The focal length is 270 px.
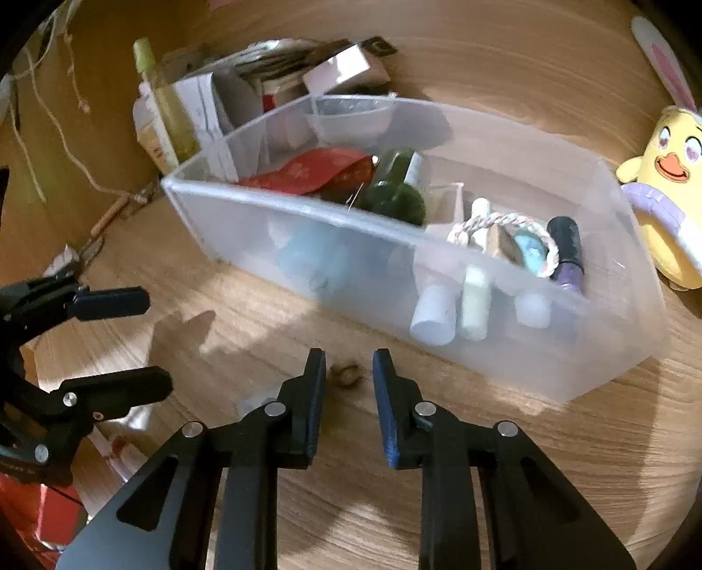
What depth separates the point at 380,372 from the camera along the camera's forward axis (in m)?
0.10

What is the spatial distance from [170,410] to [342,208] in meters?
0.14

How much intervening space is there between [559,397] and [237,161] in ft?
0.81

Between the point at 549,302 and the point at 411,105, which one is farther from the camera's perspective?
the point at 411,105

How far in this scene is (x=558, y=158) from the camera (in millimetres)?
135

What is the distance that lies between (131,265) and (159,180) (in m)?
0.18

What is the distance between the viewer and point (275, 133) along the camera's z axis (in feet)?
0.62

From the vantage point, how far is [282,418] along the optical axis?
0.240 feet

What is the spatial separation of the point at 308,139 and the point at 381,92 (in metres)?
0.11

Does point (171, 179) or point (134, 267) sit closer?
point (171, 179)

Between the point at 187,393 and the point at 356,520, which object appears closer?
the point at 356,520

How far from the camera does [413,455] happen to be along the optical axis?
0.06m

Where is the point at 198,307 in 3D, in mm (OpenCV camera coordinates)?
(-102, 11, 168)

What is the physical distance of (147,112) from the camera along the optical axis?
0.660ft

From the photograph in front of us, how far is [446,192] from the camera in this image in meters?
0.19

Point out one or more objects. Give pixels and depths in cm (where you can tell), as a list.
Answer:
- red packet (316,173): 18.2 cm
- clear plastic bin (584,377)
- dark green bottle (391,189): 14.7 cm

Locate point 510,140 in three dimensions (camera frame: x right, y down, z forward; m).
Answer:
(0.121, -0.111, 0.150)

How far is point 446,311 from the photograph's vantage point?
95 millimetres
